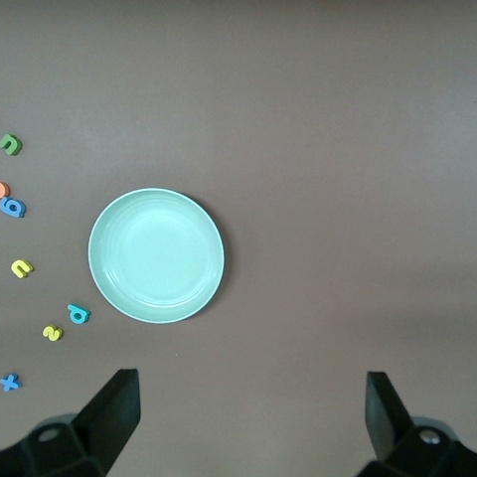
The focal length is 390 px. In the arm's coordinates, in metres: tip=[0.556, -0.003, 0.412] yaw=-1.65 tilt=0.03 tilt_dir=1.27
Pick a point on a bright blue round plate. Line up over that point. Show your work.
Bright blue round plate: at (156, 248)
Where the gripper would land: (279, 249)
Offset right in the picture ~ -0.184 m
Offset up in the picture ~ 0.004 m
Picture right, in the arm's axes = (cos(yaw), sin(yaw)) = (cos(-1.65), sin(-1.65)) = (-0.079, -0.997)
Picture up, in the arm's axes = (-sin(yaw), cos(yaw)) = (0.997, -0.079)
Move = offset right * picture right + offset up * picture up = -0.184 * (-0.079, -0.997) + 0.004 * (0.997, -0.079) = (0.019, 0.183) m
Goal = tip + move = (0.556, -0.003) + (0.019, 0.183) = (0.575, 0.180) m
Length of the move = sqrt(0.019**2 + 0.183**2) = 0.184 m
Lined up before the move (within 0.02 m)? 0.184 >= 0.02, so no
